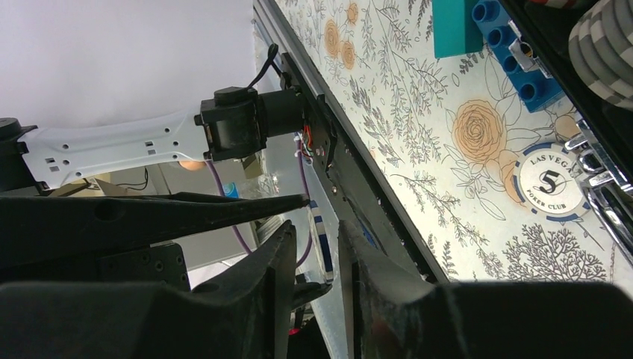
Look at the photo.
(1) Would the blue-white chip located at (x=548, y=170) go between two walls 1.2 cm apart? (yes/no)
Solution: No
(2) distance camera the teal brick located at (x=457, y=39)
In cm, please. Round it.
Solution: About 18 cm
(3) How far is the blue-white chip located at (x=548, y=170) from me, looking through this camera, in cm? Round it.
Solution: About 16 cm
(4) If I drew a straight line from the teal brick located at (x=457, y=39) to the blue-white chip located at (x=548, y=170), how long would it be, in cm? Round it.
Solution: About 8 cm
